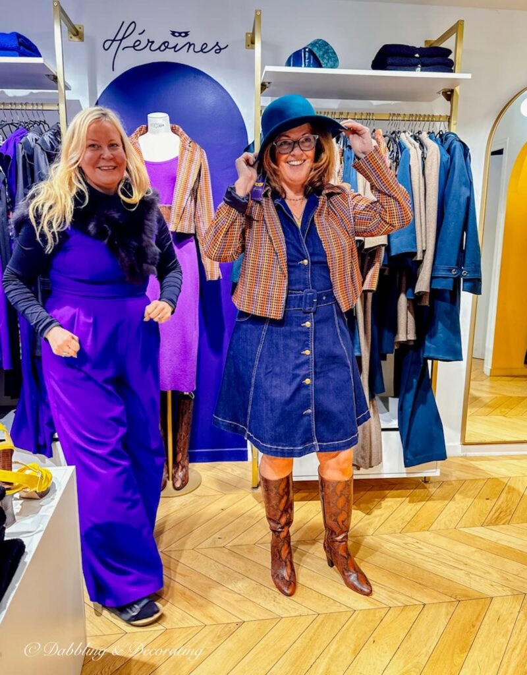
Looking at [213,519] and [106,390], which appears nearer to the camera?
[106,390]

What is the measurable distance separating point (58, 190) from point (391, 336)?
1.56 m

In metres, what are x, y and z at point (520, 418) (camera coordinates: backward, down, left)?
(-3.37, 0.48, -1.54)

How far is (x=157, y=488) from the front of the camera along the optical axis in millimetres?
1970

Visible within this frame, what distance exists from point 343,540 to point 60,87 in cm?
213

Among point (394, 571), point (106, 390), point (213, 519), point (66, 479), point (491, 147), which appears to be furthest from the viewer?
point (491, 147)

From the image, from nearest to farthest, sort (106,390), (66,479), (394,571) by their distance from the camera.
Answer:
(66,479)
(106,390)
(394,571)

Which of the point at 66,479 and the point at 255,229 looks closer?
the point at 66,479

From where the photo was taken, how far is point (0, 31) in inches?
106

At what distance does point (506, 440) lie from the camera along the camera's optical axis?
130 inches

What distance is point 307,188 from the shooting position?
185 cm

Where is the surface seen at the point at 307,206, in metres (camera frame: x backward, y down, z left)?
(-1.84, -0.43, -0.14)

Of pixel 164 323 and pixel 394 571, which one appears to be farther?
pixel 164 323

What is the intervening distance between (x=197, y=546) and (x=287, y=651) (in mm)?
673

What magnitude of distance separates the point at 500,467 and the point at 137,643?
7.10 ft

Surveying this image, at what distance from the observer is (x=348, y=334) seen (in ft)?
6.40

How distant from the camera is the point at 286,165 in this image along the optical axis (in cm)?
178

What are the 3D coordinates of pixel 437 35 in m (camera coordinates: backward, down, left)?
(-2.90, -1.56, -0.90)

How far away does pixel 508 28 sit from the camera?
2945 millimetres

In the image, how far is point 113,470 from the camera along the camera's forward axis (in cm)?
178

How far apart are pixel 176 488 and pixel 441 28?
270cm

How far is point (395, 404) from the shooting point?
110 inches

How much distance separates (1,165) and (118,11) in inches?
40.2
